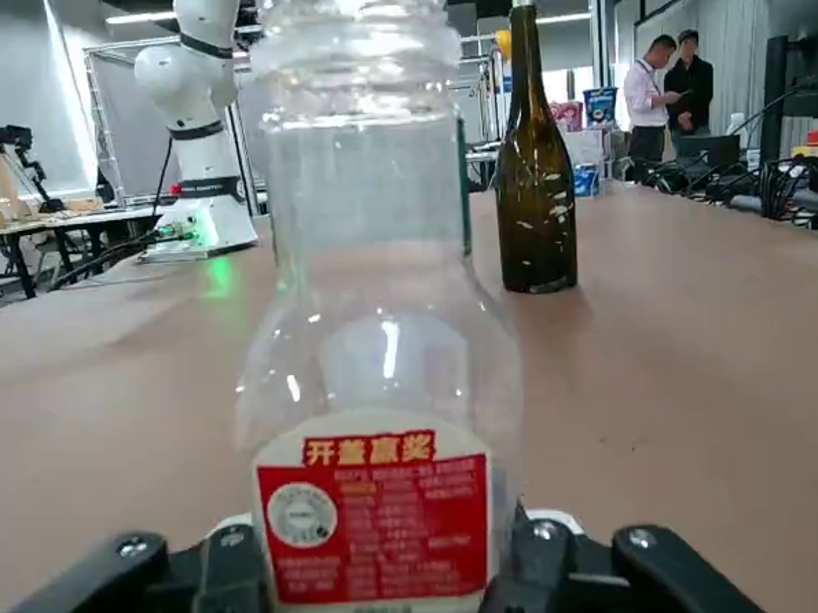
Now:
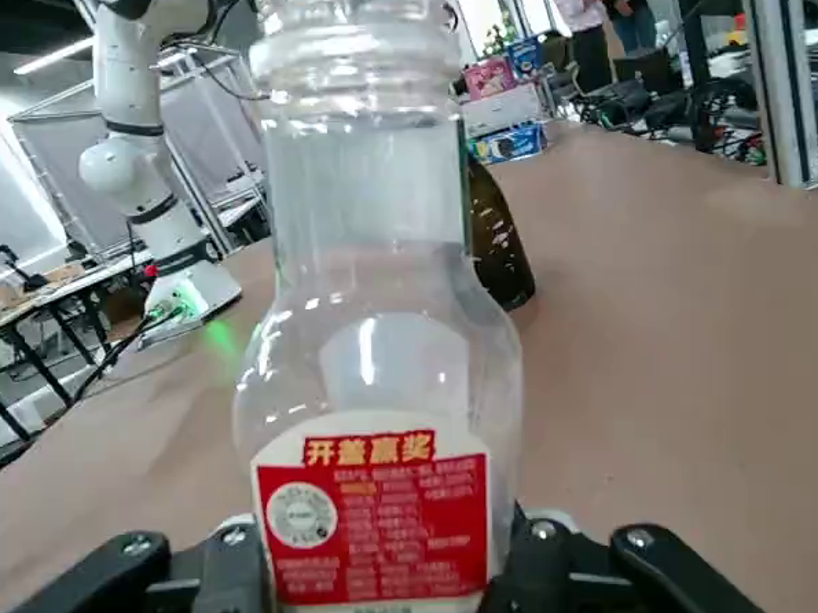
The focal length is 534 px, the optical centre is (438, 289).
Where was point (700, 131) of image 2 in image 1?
[770, 200]
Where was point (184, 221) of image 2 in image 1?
[223, 151]
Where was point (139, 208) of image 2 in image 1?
[179, 122]
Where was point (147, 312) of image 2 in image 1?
[157, 228]
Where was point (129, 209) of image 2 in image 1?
[169, 120]
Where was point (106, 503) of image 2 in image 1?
[47, 366]
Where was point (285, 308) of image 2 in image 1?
moved
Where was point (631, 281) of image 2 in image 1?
[687, 292]
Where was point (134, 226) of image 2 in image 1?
[173, 139]
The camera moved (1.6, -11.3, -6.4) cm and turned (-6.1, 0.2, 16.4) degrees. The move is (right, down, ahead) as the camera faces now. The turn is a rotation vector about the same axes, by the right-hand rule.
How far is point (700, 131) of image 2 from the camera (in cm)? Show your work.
In image 1: (770, 200)
Lens distortion: small
Without the rotation = (770, 200) rotated by (6.1, -0.2, -16.4) degrees = (730, 47)
Shift in y = 47 - 131 = -84 px
Pixels from centre = 47 - 289 = -242 px
Depth = (focal length * move down - pixels from centre * move ahead) / shift = (534 * (-11.3) - (-242) * (-6.4)) / (-84) = (-6034.2 - 1548.8) / (-84) = -7583 / (-84) = 90.3 cm
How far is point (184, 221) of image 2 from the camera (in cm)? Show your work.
In image 1: (223, 151)
Lens distortion: small
Without the rotation = (223, 151) rotated by (6.1, -0.2, -16.4) degrees = (176, 159)
Shift in y = 159 - 221 = -62 px
Pixels from centre = 159 - 289 = -130 px
Depth = (focal length * move down - pixels from centre * move ahead) / shift = (534 * (-11.3) - (-130) * (-6.4)) / (-62) = (-6034.2 - 832) / (-62) = -6866.2 / (-62) = 110.7 cm
